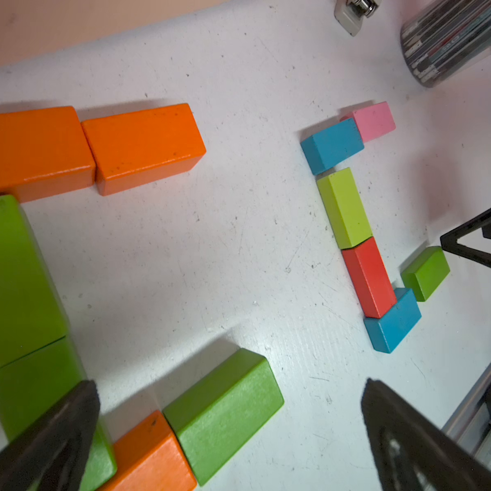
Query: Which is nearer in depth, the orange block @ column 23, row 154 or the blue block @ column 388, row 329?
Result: the orange block
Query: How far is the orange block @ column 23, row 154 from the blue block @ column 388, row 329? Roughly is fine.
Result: 27 centimeters
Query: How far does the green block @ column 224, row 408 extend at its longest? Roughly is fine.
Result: 6 centimeters
